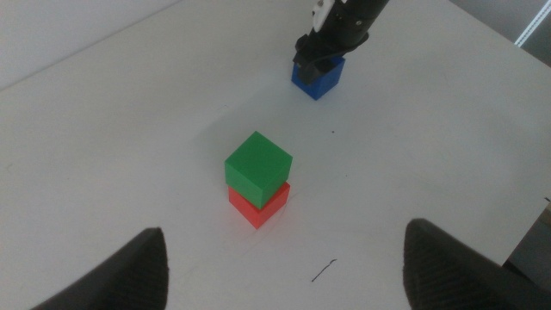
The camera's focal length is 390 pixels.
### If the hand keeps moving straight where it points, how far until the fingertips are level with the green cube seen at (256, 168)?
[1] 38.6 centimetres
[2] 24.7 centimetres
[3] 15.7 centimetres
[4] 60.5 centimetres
[2] 24.7 centimetres

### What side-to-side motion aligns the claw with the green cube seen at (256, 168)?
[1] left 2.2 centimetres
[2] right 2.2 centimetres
[1] left 2.2 centimetres

